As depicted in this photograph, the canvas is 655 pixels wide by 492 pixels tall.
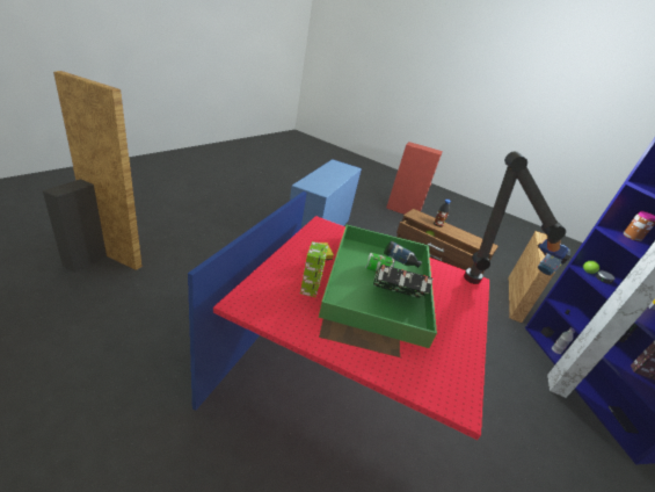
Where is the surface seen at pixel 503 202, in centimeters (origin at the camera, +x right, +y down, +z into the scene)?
(69.7, -17.0, 146.4)

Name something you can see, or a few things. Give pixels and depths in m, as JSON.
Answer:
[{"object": "box", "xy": [313, 269], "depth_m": 1.308}, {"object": "bottle", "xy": [401, 254], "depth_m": 1.565}]

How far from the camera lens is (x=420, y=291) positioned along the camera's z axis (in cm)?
135.7

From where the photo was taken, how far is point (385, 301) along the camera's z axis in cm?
143.1

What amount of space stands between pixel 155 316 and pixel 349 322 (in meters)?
1.28

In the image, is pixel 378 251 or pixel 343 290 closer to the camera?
pixel 343 290

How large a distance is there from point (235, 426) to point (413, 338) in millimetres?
898

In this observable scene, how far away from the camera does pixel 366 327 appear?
4.150 ft

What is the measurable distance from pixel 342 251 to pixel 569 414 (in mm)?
1547

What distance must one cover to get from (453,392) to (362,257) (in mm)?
721

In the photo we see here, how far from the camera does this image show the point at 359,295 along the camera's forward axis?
1431 millimetres

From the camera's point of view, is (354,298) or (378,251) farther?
(378,251)

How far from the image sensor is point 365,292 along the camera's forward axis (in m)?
1.45

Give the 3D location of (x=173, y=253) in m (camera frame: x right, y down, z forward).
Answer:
(-1.079, 0.055, 2.502)

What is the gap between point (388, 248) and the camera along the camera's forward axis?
61.54 inches

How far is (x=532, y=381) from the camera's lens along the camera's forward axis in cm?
213.1

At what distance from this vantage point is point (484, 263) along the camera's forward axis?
1.60 meters
